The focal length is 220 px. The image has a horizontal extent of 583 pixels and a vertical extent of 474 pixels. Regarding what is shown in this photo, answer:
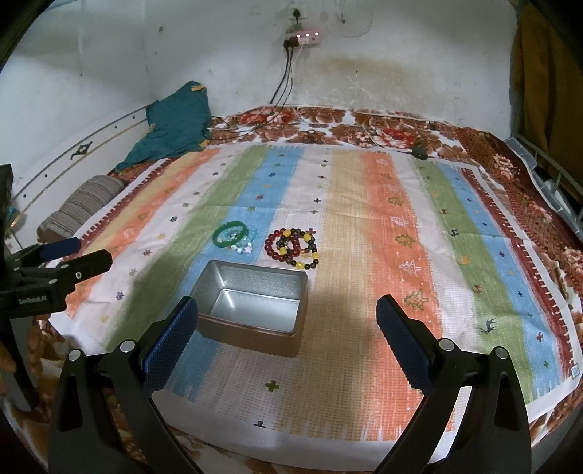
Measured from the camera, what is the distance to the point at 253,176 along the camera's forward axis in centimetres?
61.9

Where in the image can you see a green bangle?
(230,233)

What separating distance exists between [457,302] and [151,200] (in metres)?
0.79

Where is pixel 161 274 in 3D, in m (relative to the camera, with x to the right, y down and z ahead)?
(-0.242, 0.067, 0.366)

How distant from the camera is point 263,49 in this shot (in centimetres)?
78.4

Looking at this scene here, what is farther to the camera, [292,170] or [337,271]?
[292,170]

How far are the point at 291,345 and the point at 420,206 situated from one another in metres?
0.45

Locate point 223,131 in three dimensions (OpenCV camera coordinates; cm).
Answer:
(-32.1, -50.2, 94.1)

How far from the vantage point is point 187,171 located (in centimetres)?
69.4

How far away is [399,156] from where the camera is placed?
682mm

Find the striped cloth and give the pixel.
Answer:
[401,292]

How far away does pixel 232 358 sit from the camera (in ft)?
0.83

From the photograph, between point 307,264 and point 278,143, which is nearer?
point 307,264

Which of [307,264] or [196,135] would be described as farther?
[196,135]

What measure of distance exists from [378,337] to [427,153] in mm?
754

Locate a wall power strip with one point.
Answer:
(302,38)

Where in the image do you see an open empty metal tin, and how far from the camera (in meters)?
[251,303], 0.321 meters

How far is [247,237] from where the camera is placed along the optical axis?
432 millimetres

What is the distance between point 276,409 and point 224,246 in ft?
0.99

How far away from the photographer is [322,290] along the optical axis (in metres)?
0.33

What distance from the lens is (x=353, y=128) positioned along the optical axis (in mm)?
834
